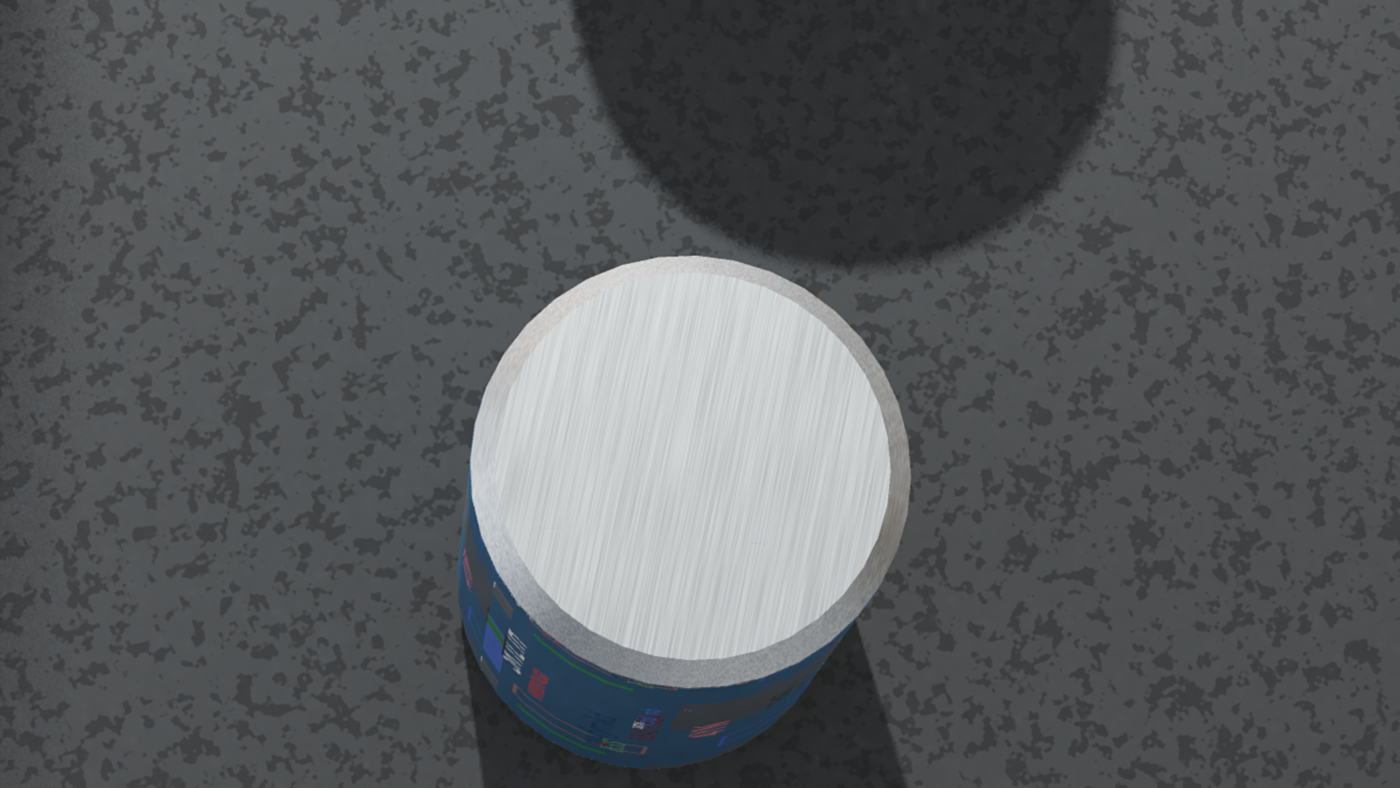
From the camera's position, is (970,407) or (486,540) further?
(970,407)

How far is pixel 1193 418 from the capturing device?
756mm

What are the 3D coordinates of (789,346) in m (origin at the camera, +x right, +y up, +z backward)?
(0.015, 0.008, -0.638)

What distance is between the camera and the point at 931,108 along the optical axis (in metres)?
0.766

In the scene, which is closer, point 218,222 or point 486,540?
point 486,540

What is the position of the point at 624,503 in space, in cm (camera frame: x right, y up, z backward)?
(-1.3, -1.8, -63.0)

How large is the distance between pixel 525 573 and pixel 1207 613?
6.96 inches

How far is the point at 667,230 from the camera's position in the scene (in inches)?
29.74

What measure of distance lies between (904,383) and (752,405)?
12.1 centimetres

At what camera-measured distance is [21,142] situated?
748 millimetres

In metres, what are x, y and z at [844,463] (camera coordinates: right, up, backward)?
(0.024, -0.012, -0.634)

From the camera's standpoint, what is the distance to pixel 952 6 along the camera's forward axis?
771 millimetres

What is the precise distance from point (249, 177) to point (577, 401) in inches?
5.64

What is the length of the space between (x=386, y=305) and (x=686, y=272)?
123mm

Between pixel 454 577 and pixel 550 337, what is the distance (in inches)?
4.44

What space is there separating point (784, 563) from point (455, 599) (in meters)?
0.122

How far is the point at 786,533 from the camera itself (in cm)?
63.1

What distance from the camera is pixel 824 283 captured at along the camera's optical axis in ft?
2.479

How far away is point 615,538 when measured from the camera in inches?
24.73

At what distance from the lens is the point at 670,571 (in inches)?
24.71

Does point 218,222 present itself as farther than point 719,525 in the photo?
Yes
